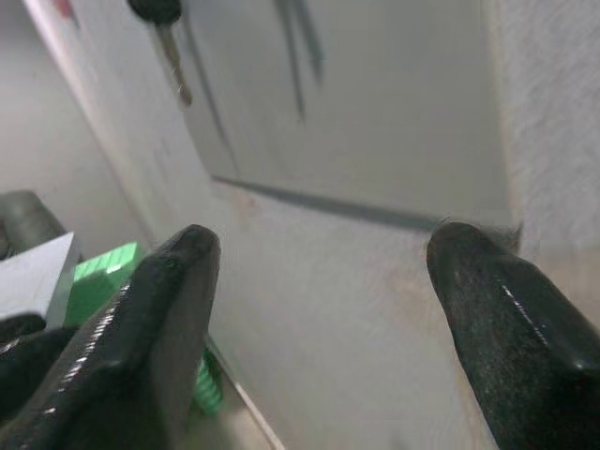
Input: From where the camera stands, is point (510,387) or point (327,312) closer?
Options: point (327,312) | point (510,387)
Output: point (510,387)
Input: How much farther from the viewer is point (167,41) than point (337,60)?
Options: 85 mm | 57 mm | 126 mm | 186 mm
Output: 126 mm
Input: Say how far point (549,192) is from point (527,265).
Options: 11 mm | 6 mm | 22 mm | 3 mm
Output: 22 mm
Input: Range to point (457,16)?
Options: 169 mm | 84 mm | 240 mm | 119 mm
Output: 84 mm
